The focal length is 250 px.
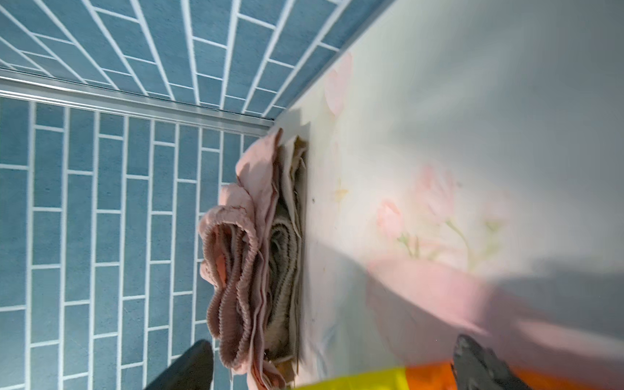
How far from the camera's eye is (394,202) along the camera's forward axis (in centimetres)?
14.4

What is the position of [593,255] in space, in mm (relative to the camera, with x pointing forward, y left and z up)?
(64, -81, -16)

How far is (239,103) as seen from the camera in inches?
17.73

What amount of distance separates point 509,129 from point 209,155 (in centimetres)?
51.9

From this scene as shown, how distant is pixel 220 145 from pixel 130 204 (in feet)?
0.624

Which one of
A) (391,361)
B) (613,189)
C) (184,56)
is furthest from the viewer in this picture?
(184,56)

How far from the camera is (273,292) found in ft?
0.922

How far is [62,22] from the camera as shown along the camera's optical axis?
0.882ft

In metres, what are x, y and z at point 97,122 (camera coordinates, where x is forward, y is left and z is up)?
(0.460, 0.369, 0.115)

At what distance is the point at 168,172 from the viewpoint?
49.8cm

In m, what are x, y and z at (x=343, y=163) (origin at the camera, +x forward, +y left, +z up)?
(0.206, -0.027, 0.024)

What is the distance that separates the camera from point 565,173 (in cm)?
7.2

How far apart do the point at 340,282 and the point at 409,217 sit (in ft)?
0.304

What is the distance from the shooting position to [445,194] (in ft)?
0.367

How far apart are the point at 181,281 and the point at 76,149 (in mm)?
278

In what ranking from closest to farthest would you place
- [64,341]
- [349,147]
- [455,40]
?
[455,40] < [349,147] < [64,341]

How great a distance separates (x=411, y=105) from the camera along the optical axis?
0.447ft

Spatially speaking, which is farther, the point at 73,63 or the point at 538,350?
the point at 73,63

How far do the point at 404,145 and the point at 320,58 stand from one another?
18.6 cm

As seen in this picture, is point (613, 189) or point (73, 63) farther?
point (73, 63)

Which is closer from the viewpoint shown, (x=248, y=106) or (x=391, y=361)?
(x=391, y=361)

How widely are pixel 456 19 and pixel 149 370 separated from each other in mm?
669

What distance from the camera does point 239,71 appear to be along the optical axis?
0.333 m
